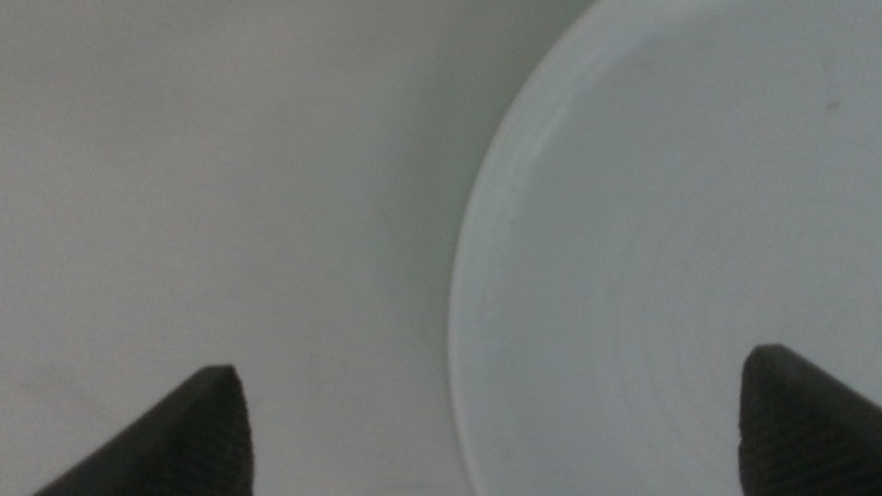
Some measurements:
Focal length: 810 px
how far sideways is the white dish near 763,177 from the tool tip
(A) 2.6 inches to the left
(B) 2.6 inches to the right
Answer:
(B)
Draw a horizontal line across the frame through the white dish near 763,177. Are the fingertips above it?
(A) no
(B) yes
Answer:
(A)
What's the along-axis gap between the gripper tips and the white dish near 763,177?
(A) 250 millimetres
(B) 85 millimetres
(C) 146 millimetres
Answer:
(B)
